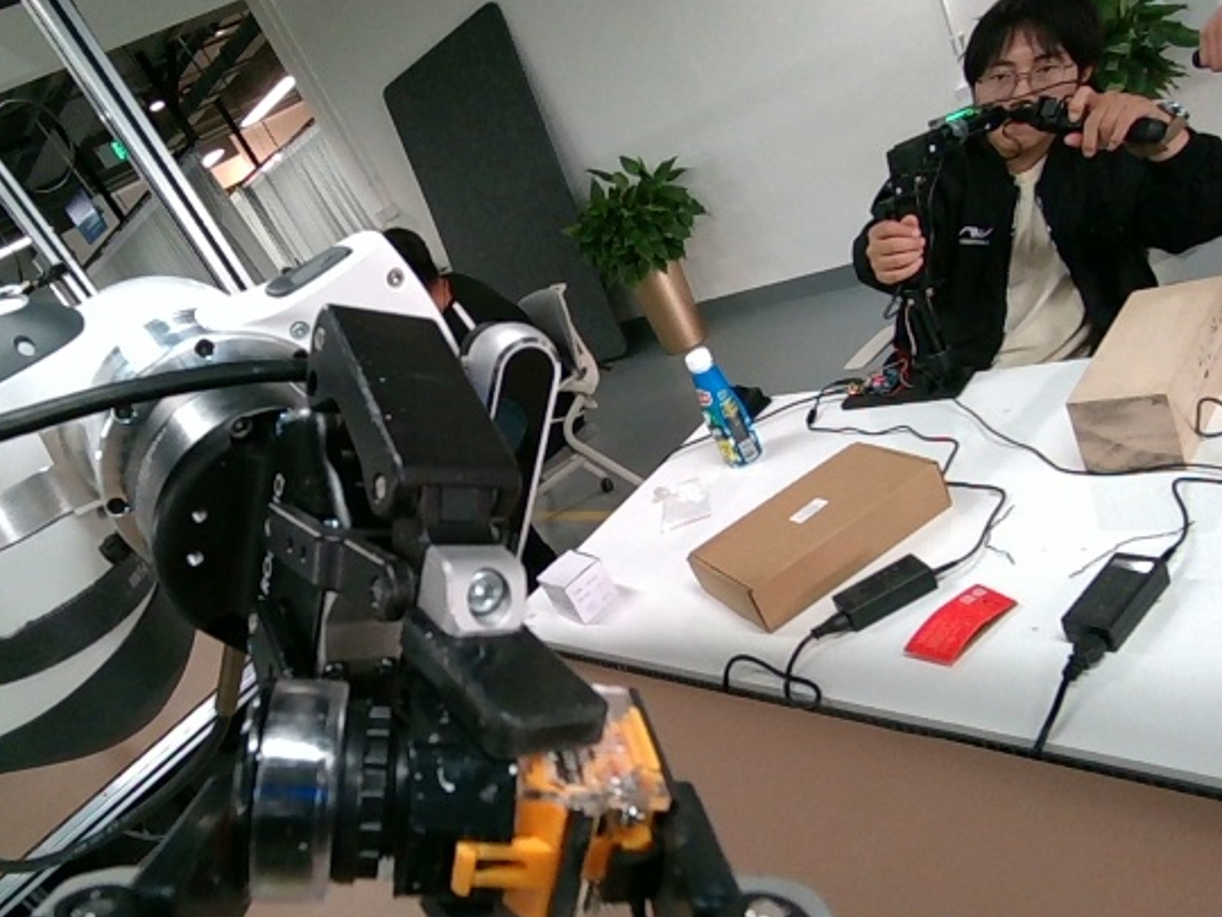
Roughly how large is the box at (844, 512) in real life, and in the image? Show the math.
Actual span ≈ 30.6 cm
Edges: (720, 599), (924, 457)
Span in pixels = √((924 − 720)² + (599 − 457)²) = 249 px
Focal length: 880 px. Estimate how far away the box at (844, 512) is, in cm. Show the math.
Depth = focal length × actual span ÷ span in pixels = 880 × 30.6 ÷ 249 = 108.1 cm
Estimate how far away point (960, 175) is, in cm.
150.2
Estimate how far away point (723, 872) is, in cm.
12.3
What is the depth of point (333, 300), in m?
0.250
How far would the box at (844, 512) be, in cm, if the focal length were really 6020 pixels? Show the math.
Depth = focal length × actual span ÷ span in pixels = 6020 × 30.6 ÷ 249 = 739.8 cm
